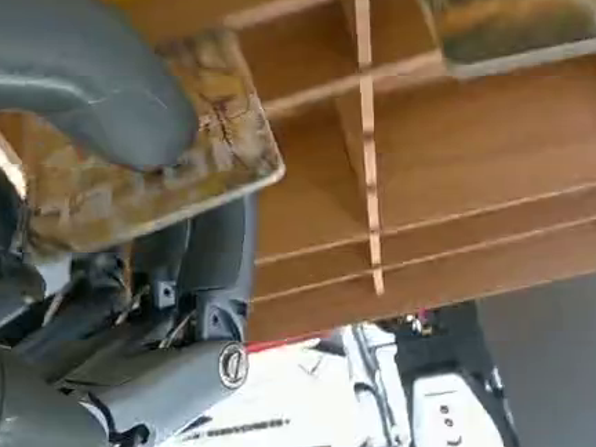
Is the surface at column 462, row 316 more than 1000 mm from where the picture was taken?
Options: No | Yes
Yes
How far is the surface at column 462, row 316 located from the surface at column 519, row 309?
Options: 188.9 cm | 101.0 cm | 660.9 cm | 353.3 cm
188.9 cm
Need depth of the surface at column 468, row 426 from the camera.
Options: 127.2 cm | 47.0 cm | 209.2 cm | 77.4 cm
209.2 cm
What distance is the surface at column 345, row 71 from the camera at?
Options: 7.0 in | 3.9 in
7.0 in
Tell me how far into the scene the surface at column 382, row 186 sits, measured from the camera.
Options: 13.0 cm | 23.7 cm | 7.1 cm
23.7 cm
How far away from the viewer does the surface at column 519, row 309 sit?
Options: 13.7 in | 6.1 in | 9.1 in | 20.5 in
13.7 in
